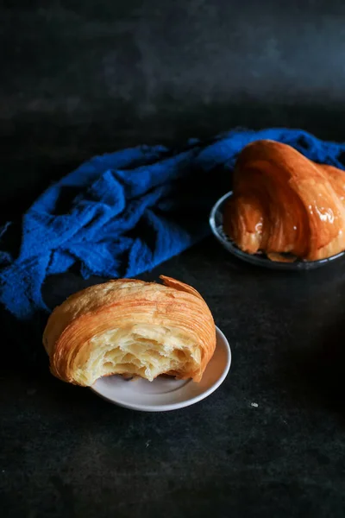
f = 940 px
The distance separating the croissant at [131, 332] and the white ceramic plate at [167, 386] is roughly 0.060 metres.
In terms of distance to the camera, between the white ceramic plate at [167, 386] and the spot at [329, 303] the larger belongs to the spot at [329, 303].
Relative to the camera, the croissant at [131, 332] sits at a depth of 0.633 metres.
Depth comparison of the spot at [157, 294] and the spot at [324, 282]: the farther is the spot at [324, 282].
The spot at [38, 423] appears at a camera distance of 0.667 metres.
